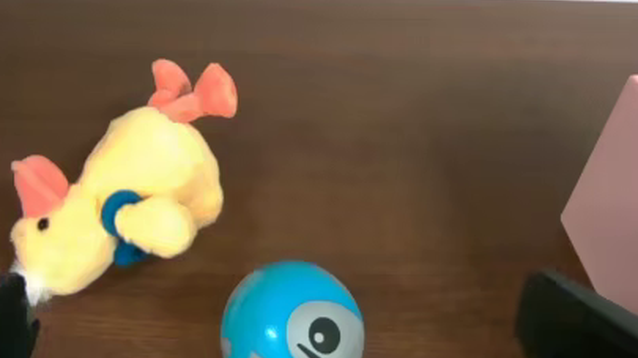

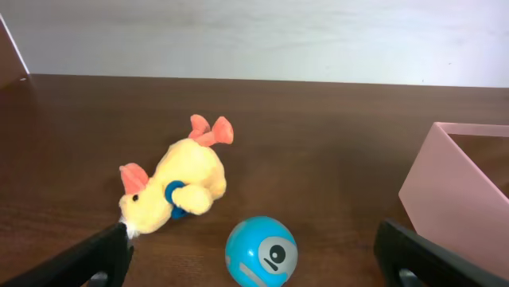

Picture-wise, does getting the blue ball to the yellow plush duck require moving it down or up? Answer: Up.
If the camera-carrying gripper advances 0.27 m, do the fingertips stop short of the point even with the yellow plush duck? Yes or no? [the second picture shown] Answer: No.
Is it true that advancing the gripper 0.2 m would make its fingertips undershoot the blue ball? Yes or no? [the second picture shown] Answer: No.
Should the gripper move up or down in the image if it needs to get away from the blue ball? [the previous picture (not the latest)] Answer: Up.
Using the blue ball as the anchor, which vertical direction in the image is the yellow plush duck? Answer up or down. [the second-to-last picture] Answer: Up.
